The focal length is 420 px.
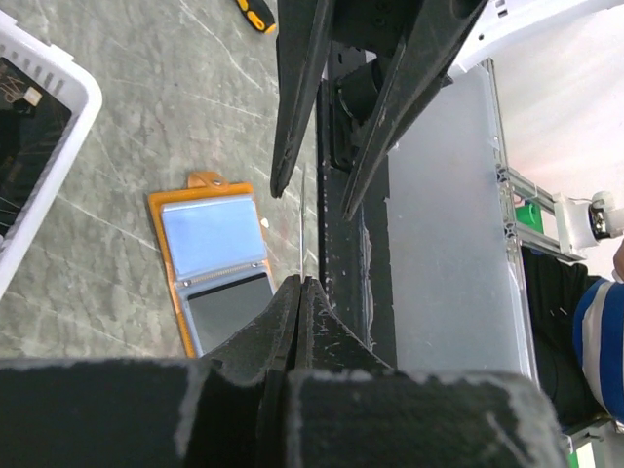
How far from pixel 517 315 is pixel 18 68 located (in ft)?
2.737

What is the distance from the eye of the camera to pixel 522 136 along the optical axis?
1871 mm

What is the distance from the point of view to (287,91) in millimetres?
140

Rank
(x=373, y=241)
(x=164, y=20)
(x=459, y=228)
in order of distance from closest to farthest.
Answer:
(x=164, y=20) < (x=373, y=241) < (x=459, y=228)

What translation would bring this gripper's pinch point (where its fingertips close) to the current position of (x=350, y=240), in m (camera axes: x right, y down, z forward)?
(0.050, -0.011, 0.364)

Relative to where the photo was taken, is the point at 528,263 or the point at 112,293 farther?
the point at 528,263

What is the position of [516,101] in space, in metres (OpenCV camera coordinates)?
(0.762, -0.492, 1.544)

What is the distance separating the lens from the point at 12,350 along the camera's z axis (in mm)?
272

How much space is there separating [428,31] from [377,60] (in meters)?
0.409

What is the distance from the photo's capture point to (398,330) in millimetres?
541

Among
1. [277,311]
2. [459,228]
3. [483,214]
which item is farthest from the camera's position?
[483,214]

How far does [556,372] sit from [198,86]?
3.149 ft

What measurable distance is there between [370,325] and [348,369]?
443mm

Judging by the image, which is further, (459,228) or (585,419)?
(585,419)

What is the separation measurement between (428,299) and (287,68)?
1.703ft

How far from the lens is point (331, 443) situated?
0.098ft

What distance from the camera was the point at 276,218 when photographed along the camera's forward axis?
442 millimetres

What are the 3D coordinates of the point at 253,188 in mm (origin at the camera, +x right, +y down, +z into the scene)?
(-58, -46, 429)

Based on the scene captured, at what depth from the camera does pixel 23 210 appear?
10.84 inches

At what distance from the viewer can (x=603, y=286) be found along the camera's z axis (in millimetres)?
1035

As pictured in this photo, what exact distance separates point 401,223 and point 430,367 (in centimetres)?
20.2

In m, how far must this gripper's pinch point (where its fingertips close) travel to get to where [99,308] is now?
0.226

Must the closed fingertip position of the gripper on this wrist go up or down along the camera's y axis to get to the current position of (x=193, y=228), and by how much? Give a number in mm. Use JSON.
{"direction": "up", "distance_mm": 23}

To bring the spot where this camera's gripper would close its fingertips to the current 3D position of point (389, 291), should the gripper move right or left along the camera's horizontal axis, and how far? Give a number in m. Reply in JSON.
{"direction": "right", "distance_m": 0.103}

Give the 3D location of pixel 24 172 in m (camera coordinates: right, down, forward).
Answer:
(-0.190, -0.041, 0.281)

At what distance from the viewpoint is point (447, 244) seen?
2.194 feet

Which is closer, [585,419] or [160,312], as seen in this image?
[160,312]
